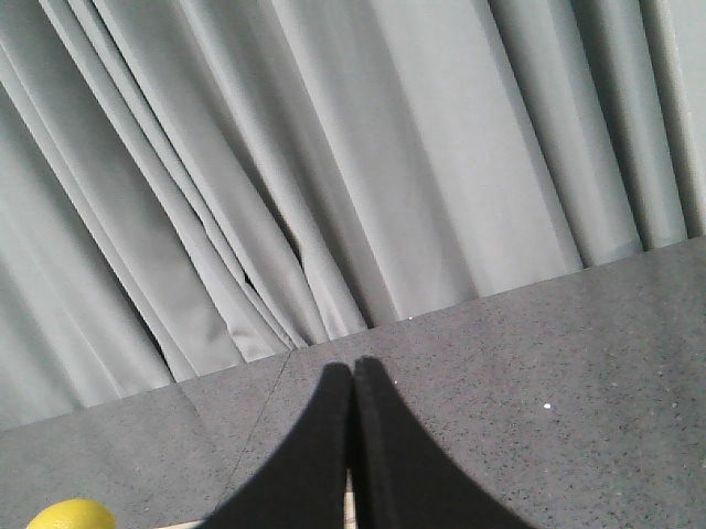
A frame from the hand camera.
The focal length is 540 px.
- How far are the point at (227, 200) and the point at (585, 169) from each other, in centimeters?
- 44.9 centimeters
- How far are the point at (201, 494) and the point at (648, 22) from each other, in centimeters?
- 69.5 centimeters
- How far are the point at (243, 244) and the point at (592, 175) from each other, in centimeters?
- 45.0 centimeters
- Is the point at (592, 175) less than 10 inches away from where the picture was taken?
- no
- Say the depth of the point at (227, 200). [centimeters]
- 71.6 centimeters
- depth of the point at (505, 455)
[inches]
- 17.7 inches
